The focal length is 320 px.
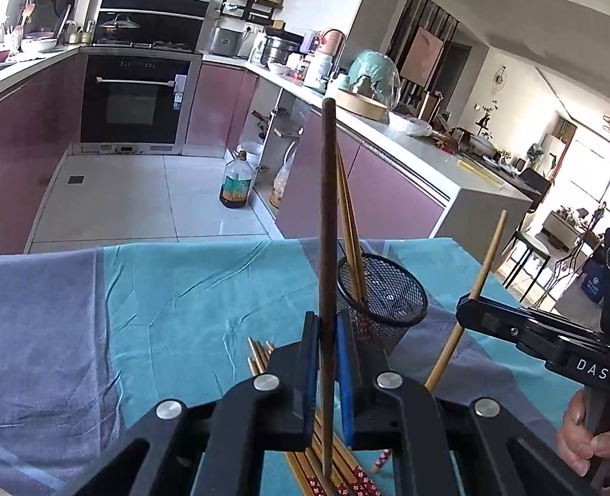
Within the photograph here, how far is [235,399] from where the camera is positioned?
0.242 feet

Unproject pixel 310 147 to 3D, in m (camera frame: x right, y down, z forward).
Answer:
(0.021, -0.430, 1.307)

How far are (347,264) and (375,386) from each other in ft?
0.637

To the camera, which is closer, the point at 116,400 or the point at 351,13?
the point at 116,400

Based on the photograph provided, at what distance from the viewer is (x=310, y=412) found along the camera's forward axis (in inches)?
2.93

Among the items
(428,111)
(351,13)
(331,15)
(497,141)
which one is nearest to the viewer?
(428,111)

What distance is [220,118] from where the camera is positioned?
2.146 m

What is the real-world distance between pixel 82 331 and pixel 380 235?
858mm

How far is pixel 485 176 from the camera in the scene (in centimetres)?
98.2

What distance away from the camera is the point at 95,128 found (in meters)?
1.736

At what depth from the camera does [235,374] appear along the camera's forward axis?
25.4 cm

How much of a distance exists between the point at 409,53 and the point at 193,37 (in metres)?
2.337

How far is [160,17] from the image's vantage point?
171.3 centimetres

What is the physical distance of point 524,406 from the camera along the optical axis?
0.291 m

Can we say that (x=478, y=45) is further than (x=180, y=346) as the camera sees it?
Yes

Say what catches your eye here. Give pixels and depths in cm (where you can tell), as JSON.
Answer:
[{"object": "dark chopstick", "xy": [328, 226]}, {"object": "desk", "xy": [178, 298], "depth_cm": 29.7}]

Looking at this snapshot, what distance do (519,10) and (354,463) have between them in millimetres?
3372

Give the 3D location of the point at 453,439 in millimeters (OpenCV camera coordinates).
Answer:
(37, 49, 63)
